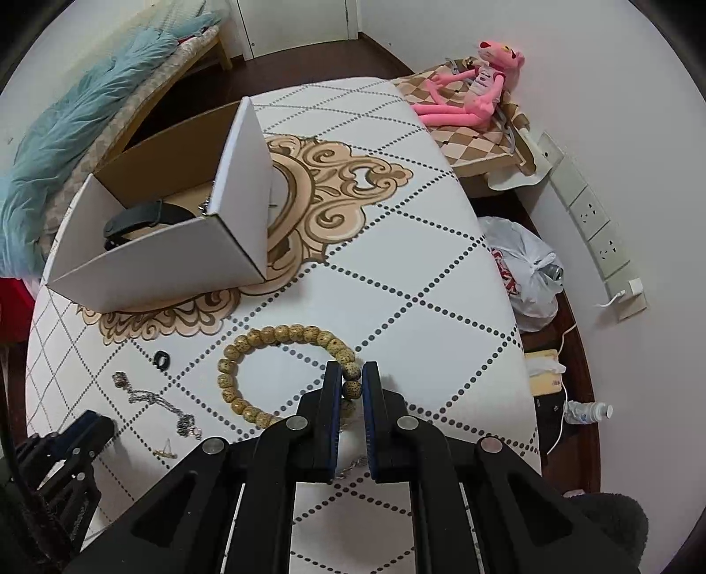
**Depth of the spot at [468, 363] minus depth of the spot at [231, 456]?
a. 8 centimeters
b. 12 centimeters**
a

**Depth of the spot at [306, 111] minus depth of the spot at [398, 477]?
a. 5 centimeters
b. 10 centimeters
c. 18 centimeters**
c

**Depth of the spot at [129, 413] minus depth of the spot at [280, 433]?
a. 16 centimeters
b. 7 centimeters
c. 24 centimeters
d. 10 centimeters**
b

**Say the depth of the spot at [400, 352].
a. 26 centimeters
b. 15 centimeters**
b

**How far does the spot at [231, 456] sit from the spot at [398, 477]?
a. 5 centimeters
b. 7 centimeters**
a

